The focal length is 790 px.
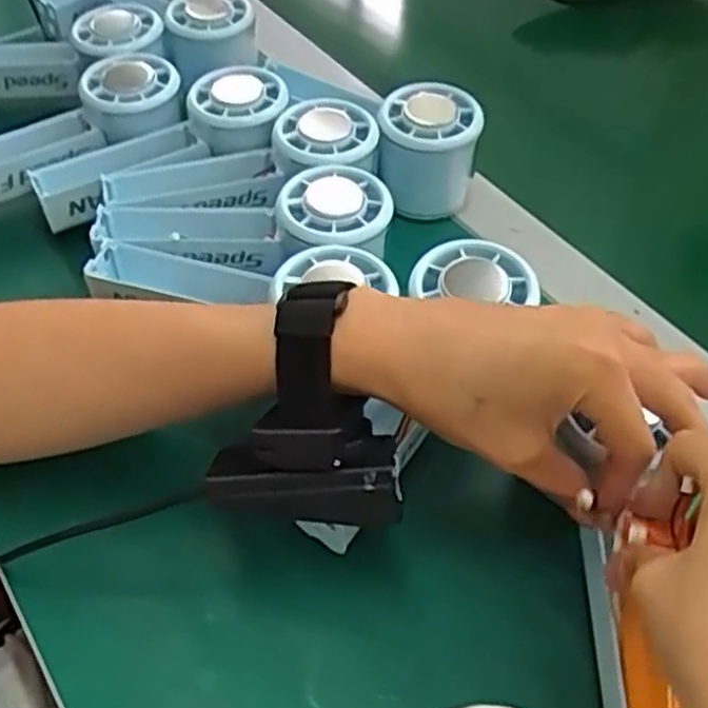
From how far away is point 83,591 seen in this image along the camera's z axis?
0.33 metres

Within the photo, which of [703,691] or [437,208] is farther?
[437,208]

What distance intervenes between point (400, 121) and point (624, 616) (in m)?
0.28

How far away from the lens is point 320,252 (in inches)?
14.59

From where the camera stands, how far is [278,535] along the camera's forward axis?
13.30 inches

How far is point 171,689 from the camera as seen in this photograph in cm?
30.7

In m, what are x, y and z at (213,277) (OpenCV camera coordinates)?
(-0.070, -0.038, 0.392)

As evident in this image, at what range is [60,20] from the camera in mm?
566

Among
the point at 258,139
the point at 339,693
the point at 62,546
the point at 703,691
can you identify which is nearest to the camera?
the point at 703,691

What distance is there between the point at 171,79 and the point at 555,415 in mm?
315

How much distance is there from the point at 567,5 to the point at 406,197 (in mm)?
306

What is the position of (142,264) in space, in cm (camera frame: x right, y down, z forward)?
(-10.6, -4.5, 39.7)

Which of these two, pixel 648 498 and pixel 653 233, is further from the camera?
pixel 653 233

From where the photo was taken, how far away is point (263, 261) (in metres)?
0.41

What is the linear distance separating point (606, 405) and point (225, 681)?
0.18 m

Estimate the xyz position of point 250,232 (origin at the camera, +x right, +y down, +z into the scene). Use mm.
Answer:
(-54, -63, 409)

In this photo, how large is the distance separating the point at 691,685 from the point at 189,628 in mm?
193

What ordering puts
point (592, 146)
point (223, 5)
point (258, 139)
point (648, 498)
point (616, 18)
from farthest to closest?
point (592, 146) > point (616, 18) > point (223, 5) > point (258, 139) > point (648, 498)

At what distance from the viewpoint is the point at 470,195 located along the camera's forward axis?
19.21 inches

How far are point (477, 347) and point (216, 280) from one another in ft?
0.54

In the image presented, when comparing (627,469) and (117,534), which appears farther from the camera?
(117,534)

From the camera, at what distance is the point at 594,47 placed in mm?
693

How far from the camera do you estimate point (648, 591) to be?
0.755 ft
